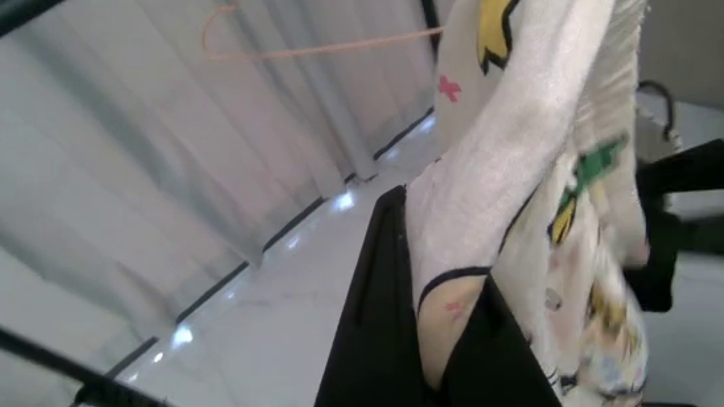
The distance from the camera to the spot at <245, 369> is 135 cm.
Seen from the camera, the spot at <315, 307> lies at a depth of 141 cm.
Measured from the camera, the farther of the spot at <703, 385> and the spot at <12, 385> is the spot at <12, 385>.
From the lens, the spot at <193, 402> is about 133 cm away.
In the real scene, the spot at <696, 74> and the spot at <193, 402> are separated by 190 cm, point to point.
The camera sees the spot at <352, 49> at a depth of 146 cm.
